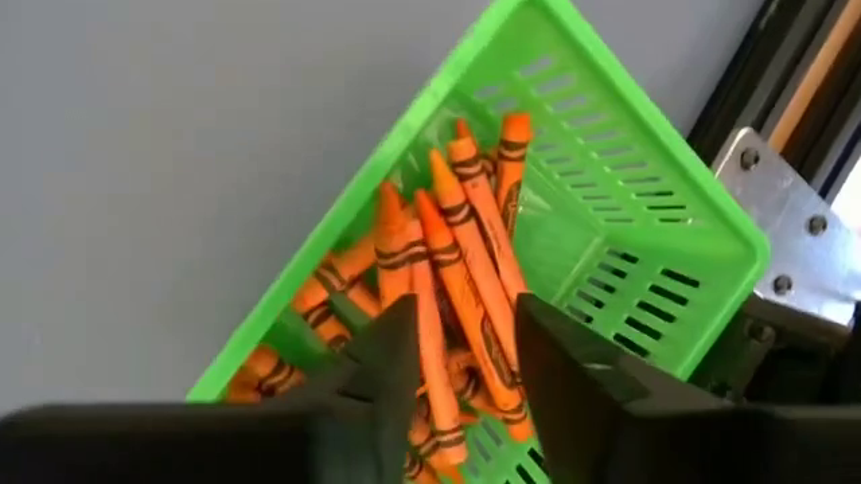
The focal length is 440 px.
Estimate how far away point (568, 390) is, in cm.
7.8
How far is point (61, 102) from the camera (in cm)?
12.2
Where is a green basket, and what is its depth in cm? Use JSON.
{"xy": [641, 246], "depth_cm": 16.3}
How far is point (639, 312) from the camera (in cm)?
15.4
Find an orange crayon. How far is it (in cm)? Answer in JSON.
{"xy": [447, 256], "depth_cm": 13.1}
